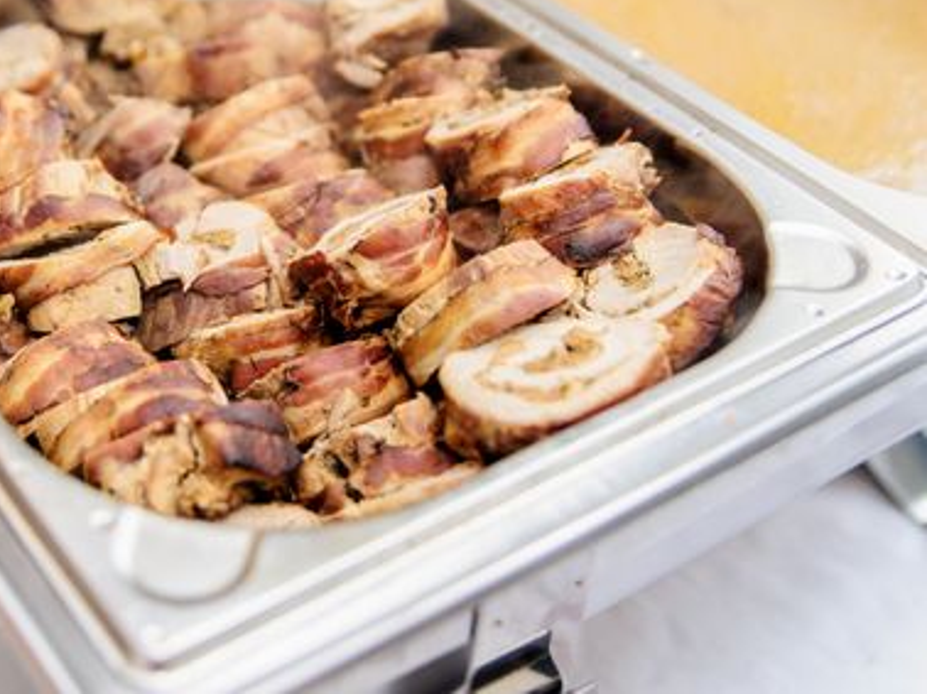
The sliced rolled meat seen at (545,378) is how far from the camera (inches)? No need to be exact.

About 23 inches.

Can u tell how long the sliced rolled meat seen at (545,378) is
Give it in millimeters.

About 69 millimeters.

